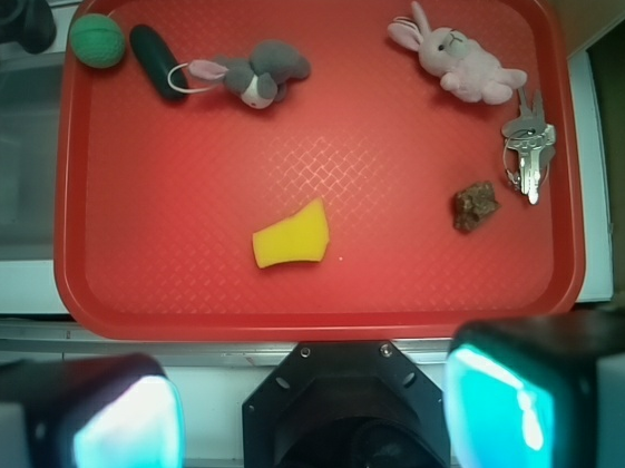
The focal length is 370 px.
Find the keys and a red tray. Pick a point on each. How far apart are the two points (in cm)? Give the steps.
Keys: at (528, 145), depth ~ 28.7 cm
Red tray: at (312, 306), depth ~ 28.3 cm
Gap in the image plane ~ 21.6 cm
Depth gap = 28.7 - 28.3 = 0.4 cm
Straight-line distance = sqrt(gap in the image plane**2 + depth gap**2) = sqrt(21.6**2 + 0.4**2) = 21.6 cm
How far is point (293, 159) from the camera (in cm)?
28.9
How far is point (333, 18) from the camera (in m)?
0.296
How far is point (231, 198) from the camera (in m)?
0.286
